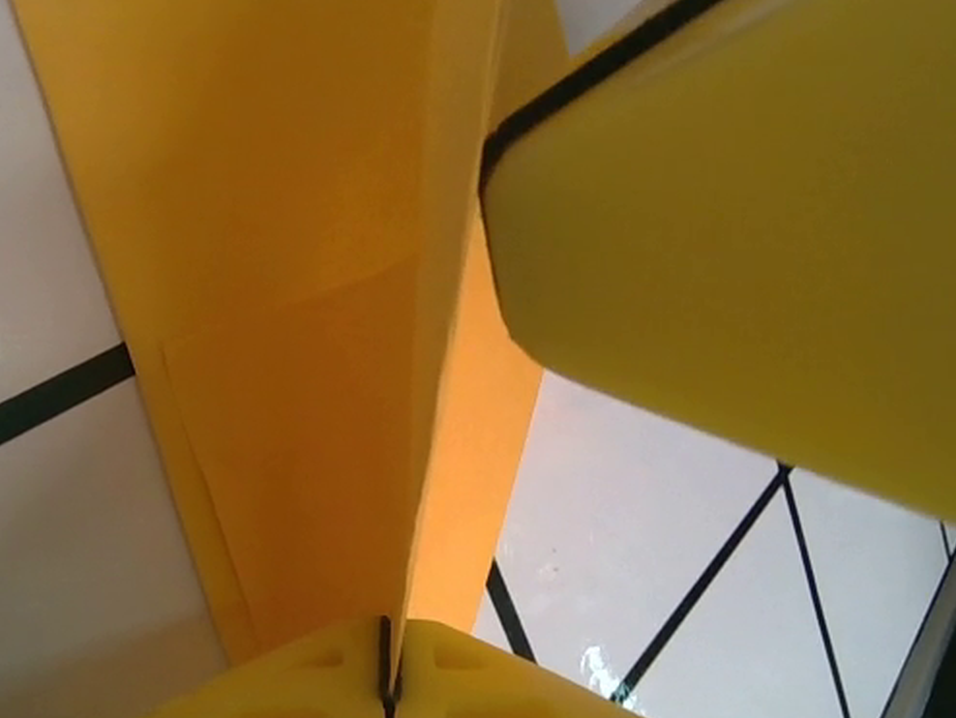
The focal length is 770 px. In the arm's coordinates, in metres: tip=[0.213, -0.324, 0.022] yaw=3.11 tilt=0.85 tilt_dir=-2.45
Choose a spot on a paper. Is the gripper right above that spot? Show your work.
Paper: pixel (306, 299)
Where the gripper would land: (328, 637)
Error right in the picture: about -0.004 m
Error up in the picture: about 0.046 m
Picture right, in the arm's axes = (cos(yaw), sin(yaw)) = (cos(3.11), sin(3.11)) = (-1.000, 0.032)
Picture up, in the arm's axes = (-sin(yaw), cos(yaw)) = (-0.032, -1.000)
Move = error right * picture right + error up * picture up = -0.004 * (-1.000, 0.032) + 0.046 * (-0.032, -1.000) = (0.003, -0.046) m
Target = tip + move = (0.213, -0.324) + (0.003, -0.046) = (0.216, -0.370) m
Length of the move = sqrt(0.003^2 + (-0.046)^2) = 0.046 m
Lined up (within 0.02 m)? 0.046 >= 0.02, so no
